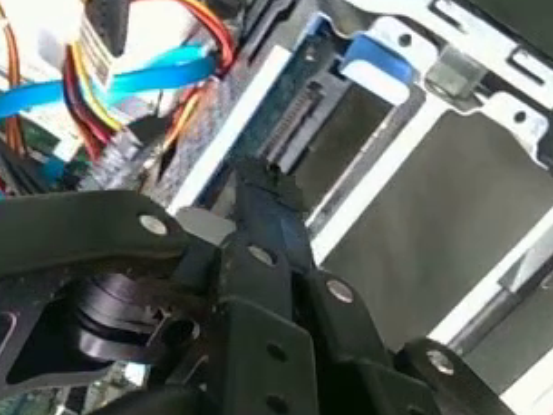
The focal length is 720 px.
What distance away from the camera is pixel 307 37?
18.5 cm

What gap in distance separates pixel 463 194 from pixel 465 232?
1.9cm

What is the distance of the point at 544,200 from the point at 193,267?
135 millimetres

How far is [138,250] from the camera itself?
4.16 inches

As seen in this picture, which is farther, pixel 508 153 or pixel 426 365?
pixel 508 153

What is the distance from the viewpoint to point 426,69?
0.581 ft

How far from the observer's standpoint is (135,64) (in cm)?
33.0

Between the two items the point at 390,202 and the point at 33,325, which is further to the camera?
the point at 390,202

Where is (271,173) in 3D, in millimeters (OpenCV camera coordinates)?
(-1, -8, 162)

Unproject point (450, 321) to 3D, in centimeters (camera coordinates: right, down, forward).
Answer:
(4.8, 3.2, 20.2)

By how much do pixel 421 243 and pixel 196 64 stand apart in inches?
4.40

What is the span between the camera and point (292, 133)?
0.189m

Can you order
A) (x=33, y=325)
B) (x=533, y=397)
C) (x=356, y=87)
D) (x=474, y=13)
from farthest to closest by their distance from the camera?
(x=533, y=397) → (x=356, y=87) → (x=474, y=13) → (x=33, y=325)

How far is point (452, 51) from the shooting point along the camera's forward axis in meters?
0.182

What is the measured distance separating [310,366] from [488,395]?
0.041 meters

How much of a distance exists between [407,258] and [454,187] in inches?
1.29

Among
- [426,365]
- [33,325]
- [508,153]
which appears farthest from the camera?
[508,153]

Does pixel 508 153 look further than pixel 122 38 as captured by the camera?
Yes

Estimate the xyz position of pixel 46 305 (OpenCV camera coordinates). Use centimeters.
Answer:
(-3.4, 1.5, 10.4)

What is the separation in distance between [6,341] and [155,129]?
77mm

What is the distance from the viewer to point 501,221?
23.6 centimetres

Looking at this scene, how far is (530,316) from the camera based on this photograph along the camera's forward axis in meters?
0.194

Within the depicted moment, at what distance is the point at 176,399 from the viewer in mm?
83
